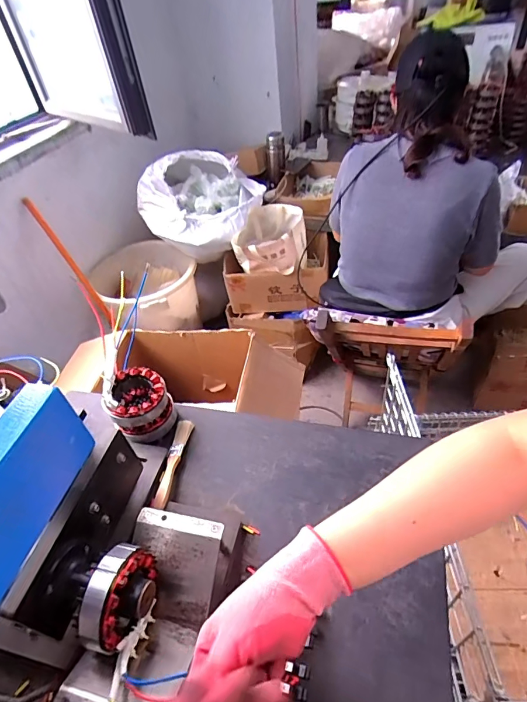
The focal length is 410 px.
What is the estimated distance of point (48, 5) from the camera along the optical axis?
1.055 metres

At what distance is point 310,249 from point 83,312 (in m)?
0.854

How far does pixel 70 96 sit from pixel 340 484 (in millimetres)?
1357

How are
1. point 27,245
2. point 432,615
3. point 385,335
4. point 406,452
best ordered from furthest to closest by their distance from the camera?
point 27,245 → point 385,335 → point 406,452 → point 432,615

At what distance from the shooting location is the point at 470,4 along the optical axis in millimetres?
1390

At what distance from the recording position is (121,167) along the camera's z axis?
5.221 feet

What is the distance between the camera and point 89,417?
0.661 metres

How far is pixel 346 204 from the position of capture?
1.035 metres

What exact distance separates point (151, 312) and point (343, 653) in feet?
3.960

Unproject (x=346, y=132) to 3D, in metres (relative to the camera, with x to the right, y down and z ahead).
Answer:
(0.373, -0.985, 1.851)

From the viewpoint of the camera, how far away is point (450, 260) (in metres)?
0.969

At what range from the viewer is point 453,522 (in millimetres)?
315

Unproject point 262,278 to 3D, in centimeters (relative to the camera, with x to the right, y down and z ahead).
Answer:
(-0.3, -25.1, 141.7)

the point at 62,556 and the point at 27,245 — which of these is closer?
the point at 62,556

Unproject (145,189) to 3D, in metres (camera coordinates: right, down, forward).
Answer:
(-0.421, -0.577, 1.465)

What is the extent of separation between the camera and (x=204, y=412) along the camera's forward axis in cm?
63.5

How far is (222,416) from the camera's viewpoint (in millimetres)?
625

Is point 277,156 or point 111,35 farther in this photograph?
point 277,156

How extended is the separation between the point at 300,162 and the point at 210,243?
0.574m

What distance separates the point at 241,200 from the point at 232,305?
368 mm

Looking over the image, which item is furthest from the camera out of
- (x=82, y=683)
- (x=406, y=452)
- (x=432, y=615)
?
(x=406, y=452)

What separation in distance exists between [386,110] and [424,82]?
731mm
